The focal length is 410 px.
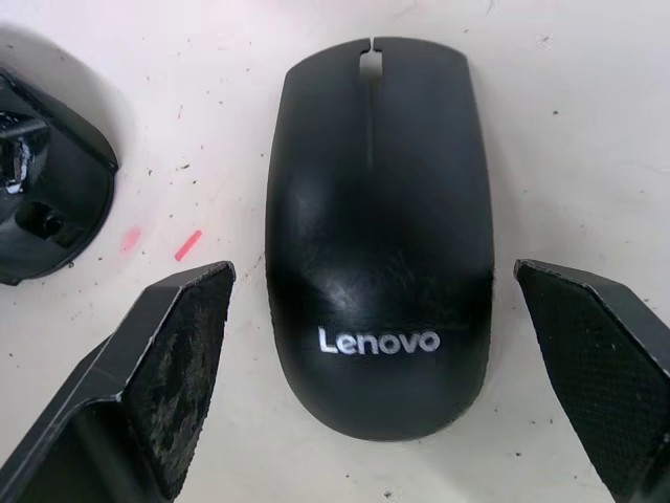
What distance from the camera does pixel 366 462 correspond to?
111 millimetres

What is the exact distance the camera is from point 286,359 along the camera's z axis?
0.336ft

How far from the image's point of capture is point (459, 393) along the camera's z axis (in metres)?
0.095

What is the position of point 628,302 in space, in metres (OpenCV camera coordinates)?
(0.050, 0.009, 0.069)

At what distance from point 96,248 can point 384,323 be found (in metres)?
0.105

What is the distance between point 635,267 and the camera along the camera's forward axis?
11.1cm

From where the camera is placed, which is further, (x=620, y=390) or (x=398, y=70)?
(x=398, y=70)

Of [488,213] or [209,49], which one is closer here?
[488,213]

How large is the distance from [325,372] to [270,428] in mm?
31

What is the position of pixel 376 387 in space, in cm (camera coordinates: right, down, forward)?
(0.9, 3.2, 9.3)

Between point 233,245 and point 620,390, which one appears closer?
point 620,390

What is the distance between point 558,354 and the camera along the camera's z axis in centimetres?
8.4

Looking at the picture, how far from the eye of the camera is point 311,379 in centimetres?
9.8

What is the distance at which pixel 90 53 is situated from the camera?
0.516ft

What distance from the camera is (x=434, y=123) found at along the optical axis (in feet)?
0.358

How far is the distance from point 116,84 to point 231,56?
46mm

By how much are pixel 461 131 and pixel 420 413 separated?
7.3cm
